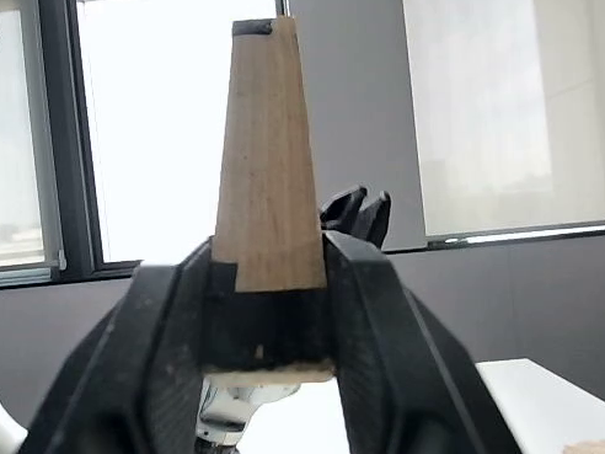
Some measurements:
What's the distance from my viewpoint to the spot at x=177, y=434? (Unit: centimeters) 7
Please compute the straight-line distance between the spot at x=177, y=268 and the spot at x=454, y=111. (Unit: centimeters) 178
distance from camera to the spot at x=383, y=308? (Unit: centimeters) 7
